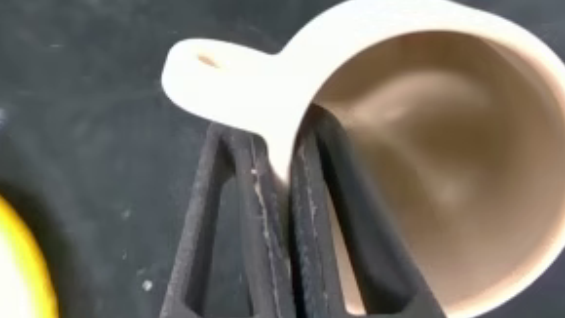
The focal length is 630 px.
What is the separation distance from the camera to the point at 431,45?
13.0cm

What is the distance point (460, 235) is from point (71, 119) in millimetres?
98

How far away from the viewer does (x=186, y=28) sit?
16.2 cm

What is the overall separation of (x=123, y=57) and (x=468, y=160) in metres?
0.087

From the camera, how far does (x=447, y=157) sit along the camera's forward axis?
0.139 meters

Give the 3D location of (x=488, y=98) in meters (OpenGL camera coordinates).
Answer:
(0.041, 0.012, -0.131)

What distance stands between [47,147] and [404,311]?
0.363ft

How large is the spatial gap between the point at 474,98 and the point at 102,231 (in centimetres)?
9.9

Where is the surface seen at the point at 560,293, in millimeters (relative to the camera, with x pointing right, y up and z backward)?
(87, -42, -209)

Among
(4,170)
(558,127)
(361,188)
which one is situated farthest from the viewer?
(4,170)

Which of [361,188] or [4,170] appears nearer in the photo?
[361,188]

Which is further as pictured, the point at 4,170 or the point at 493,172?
the point at 4,170

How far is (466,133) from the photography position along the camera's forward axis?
0.445ft

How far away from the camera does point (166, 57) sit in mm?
162

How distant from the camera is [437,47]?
0.425 ft

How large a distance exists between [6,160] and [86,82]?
29 mm

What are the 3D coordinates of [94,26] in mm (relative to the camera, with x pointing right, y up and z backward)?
(-48, 34, -156)

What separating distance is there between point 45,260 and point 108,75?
0.052m

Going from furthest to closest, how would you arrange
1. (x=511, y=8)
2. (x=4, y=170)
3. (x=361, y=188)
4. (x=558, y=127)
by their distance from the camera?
(x=511, y=8) > (x=4, y=170) > (x=558, y=127) > (x=361, y=188)

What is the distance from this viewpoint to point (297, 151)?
0.343 ft

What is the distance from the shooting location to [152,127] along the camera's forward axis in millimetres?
164

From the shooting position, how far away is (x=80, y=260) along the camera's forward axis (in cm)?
16.6

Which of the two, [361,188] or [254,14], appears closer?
[361,188]
